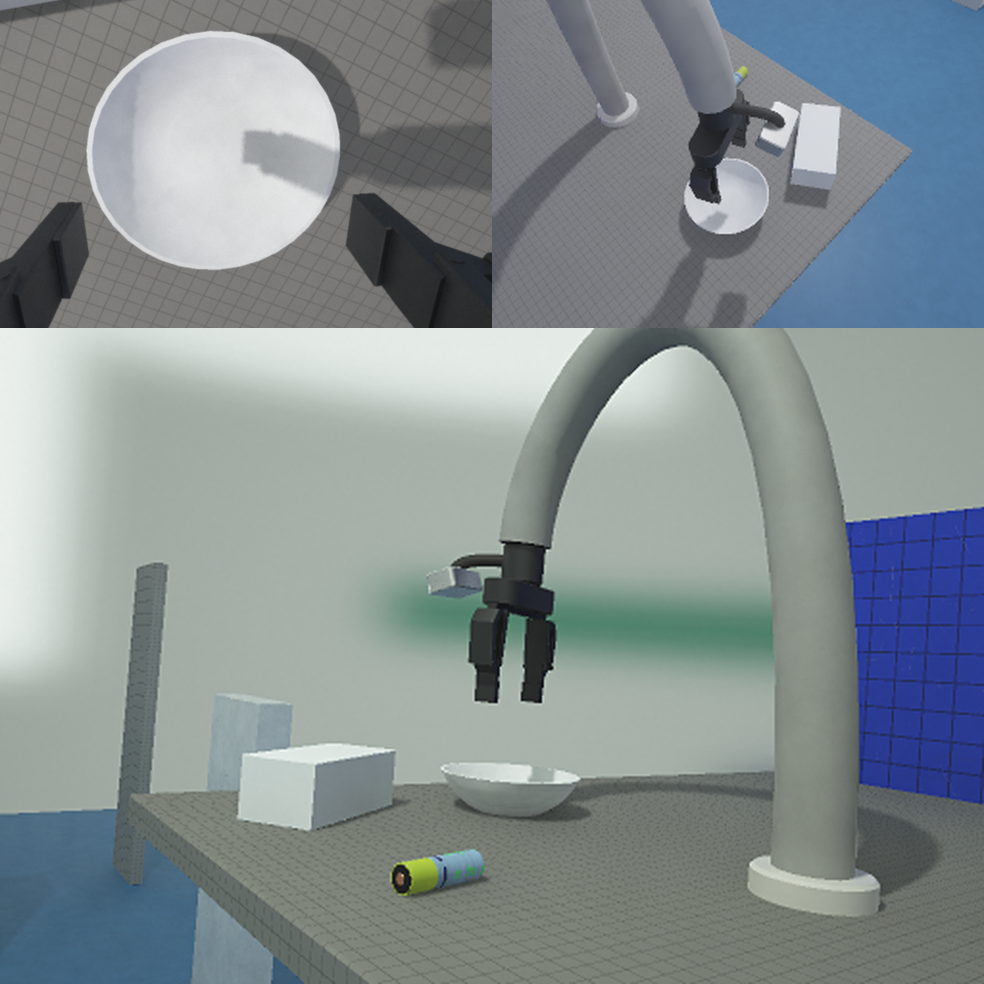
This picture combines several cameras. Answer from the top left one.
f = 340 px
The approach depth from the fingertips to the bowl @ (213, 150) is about 0.11 metres.
